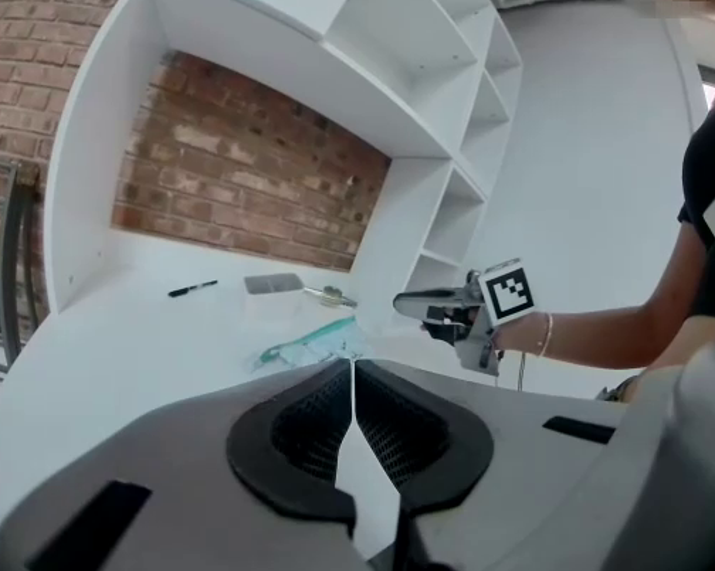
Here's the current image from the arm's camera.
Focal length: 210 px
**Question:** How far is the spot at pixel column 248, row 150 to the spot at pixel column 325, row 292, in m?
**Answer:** 0.448 metres

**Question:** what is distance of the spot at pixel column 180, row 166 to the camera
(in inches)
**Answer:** 15.0 inches

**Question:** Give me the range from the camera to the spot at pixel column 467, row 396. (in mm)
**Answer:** 71 millimetres

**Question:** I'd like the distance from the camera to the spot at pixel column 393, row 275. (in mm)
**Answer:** 591 millimetres

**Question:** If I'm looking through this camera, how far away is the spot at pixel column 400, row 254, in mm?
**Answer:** 577 millimetres

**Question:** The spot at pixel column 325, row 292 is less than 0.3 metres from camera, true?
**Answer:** no

